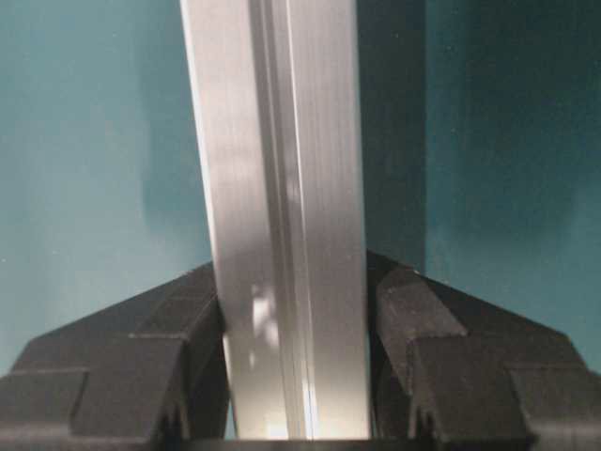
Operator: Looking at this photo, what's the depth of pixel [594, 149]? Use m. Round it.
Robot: 0.16 m
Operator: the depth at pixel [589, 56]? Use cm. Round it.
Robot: 16 cm
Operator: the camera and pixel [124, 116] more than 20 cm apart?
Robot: no
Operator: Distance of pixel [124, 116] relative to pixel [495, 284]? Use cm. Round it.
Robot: 11 cm
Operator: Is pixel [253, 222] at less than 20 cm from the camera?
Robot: yes
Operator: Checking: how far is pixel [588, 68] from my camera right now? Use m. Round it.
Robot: 0.16 m
